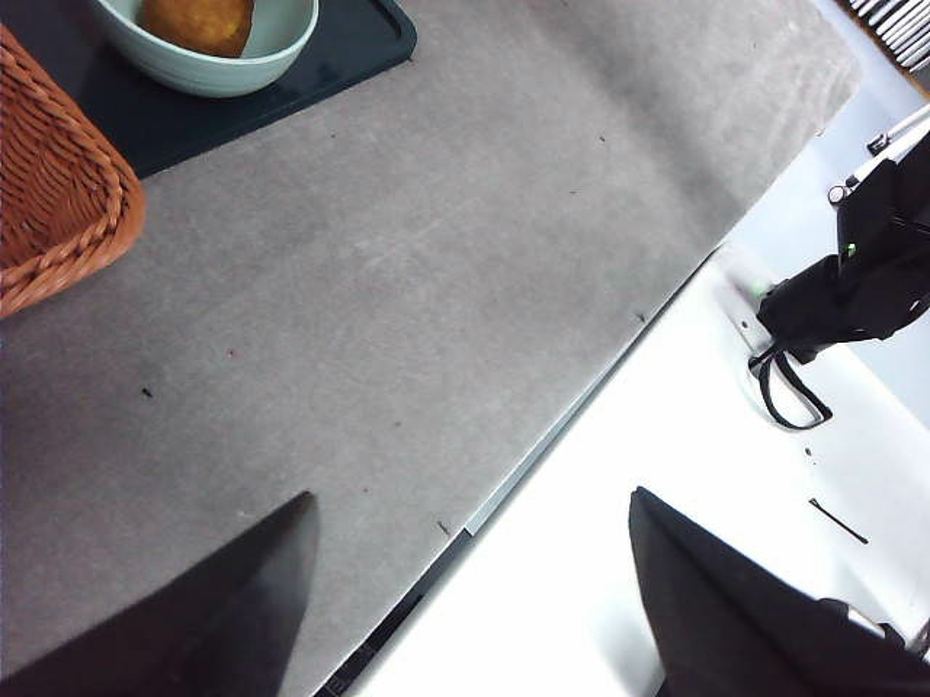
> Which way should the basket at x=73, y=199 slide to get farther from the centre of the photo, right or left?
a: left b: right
a
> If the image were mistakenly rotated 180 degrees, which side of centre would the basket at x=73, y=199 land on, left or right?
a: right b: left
a
